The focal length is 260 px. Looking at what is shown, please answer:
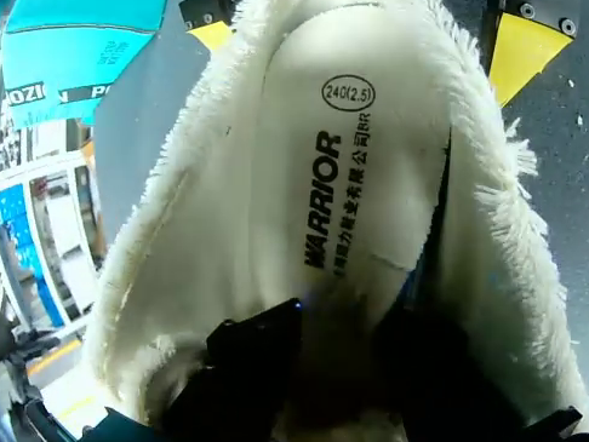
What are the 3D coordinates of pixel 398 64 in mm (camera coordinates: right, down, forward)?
(29, -47, 61)

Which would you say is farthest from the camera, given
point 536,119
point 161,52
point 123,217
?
point 123,217

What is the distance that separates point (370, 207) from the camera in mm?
77

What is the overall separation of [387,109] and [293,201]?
4.3 centimetres

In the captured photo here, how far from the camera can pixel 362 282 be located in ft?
0.271

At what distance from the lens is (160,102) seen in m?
0.163

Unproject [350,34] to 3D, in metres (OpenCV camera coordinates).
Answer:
(0.016, -0.060, 0.065)

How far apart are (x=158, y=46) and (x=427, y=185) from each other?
0.730 ft

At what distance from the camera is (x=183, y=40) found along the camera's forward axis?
13.5 cm

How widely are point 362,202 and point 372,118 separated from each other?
0.087 ft

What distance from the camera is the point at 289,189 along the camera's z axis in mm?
87

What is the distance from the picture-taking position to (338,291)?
87 mm

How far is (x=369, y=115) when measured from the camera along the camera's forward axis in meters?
0.070

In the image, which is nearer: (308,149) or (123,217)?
(308,149)

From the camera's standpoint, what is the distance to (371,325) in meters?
0.084

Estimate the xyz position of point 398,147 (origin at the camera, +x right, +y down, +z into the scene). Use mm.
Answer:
(30, -22, 68)

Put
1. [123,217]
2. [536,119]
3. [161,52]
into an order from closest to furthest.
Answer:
[536,119], [161,52], [123,217]

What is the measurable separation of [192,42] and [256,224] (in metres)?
0.137

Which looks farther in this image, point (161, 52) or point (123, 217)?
point (123, 217)

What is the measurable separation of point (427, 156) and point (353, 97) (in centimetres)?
2.9

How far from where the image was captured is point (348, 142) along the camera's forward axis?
0.075 metres

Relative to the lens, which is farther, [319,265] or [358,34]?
[319,265]

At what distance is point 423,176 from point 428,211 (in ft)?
0.035
